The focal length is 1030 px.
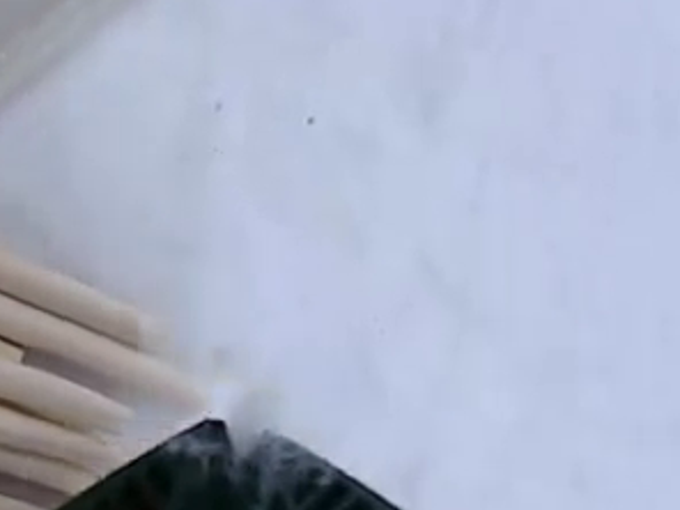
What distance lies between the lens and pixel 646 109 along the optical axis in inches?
6.98

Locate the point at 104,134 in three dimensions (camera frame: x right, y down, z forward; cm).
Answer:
(-3.6, -1.9, 16.1)

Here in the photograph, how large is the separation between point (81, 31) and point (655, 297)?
0.101m

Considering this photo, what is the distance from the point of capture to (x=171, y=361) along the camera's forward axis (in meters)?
0.158

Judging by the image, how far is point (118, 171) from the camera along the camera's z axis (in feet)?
0.528

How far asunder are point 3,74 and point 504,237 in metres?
0.082

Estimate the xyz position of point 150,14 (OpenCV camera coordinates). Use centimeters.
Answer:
(-3.0, -3.7, 16.5)

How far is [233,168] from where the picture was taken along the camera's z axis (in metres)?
0.164

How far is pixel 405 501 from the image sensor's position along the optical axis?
6.39 inches

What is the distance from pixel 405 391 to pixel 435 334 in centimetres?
1.0

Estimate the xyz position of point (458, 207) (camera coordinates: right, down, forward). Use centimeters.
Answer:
(1.9, -0.8, 16.9)

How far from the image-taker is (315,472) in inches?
5.06

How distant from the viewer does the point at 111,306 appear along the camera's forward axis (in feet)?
0.506

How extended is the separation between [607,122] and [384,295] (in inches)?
1.87

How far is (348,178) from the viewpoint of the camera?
16.7 centimetres

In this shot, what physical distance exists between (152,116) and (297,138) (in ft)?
0.075

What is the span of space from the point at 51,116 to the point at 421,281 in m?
0.063

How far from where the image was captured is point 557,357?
169mm
